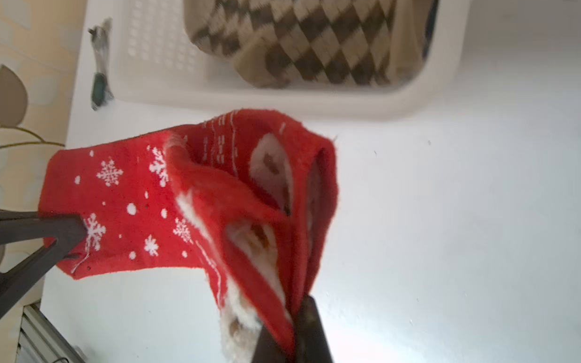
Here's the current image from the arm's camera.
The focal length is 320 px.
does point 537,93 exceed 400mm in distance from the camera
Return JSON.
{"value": false}
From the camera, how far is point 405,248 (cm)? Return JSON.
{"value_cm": 26.1}
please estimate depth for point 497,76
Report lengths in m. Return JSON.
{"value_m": 0.226}
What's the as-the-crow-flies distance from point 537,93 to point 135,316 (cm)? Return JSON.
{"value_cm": 50.7}
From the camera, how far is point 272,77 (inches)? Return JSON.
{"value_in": 12.1}
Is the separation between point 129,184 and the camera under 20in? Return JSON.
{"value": true}
